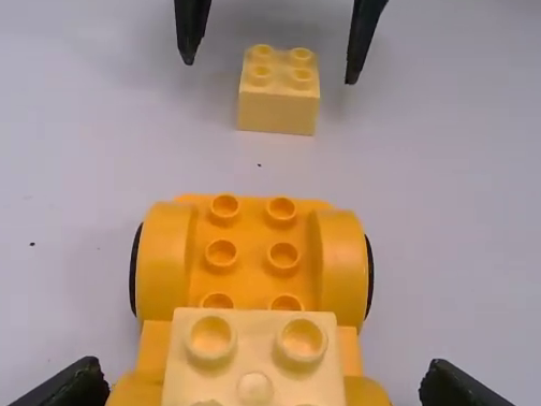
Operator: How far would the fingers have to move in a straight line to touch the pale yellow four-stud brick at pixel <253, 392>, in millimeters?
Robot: ~24 mm
